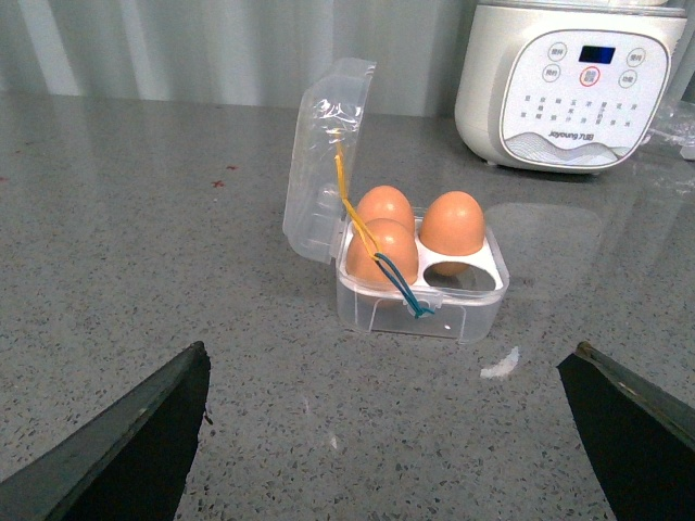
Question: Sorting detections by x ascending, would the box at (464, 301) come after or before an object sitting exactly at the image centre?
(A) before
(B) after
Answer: B

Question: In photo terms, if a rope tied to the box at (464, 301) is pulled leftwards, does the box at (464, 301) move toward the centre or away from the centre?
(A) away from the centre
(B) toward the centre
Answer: B

